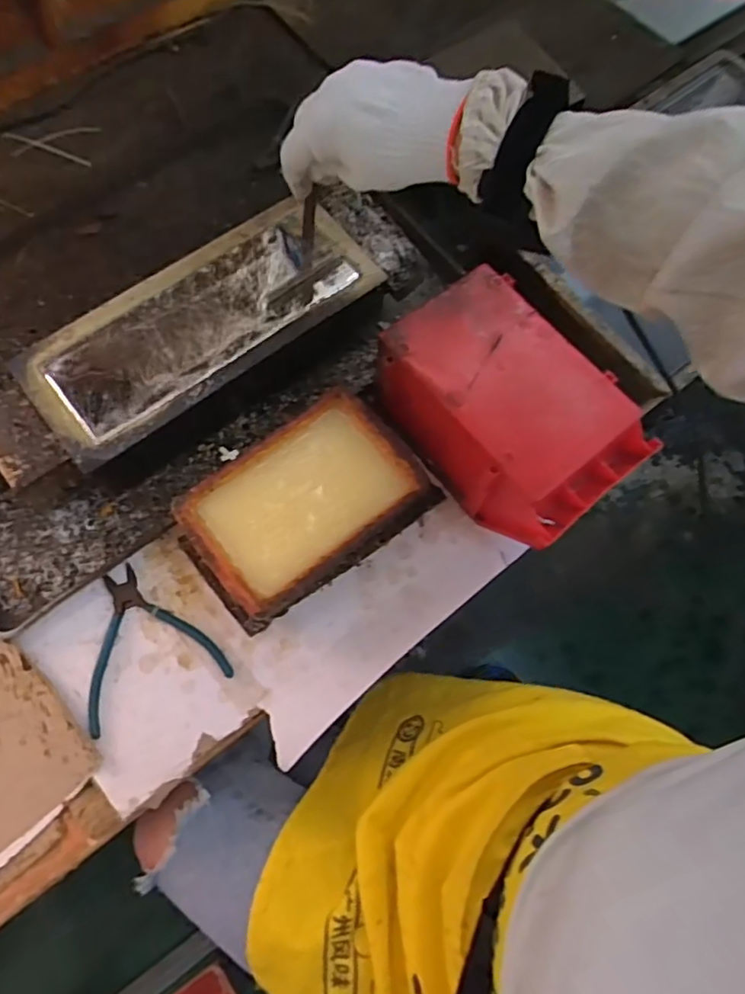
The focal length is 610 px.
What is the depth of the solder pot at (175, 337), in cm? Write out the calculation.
Opposite edges: (43, 421), (340, 229)
Real size across the view: about 35.7 cm
Size in the image = sqrt((340 - 43)^2 + (421 - 229)^2) = 354 px
Distance from the camera = focal length * real size / size in the image = 610 * 35.7 / 354 = 61.5 cm
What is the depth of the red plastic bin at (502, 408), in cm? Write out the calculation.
Opposite edges: (422, 305), (592, 507)
Real size across the view: about 25.4 cm
Size in the image = sqrt((592 - 422)^2 + (507 - 305)^2) = 264 px
Distance from the camera = focal length * real size / size in the image = 610 * 25.4 / 264 = 58.7 cm
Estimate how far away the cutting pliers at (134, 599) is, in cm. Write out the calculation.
Opposite edges: (88, 732), (232, 666)
Real size across the view: about 14.5 cm
Size in the image = sqrt((232 - 88)^2 + (732 - 666)^2) = 158 px
Distance from the camera = focal length * real size / size in the image = 610 * 14.5 / 158 = 56.0 cm
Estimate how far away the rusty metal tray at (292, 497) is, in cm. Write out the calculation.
Opposite edges: (204, 580), (403, 441)
Real size across the view: about 23.1 cm
Size in the image = sqrt((403 - 204)^2 + (580 - 441)^2) = 243 px
Distance from the camera = focal length * real size / size in the image = 610 * 23.1 / 243 = 58.0 cm
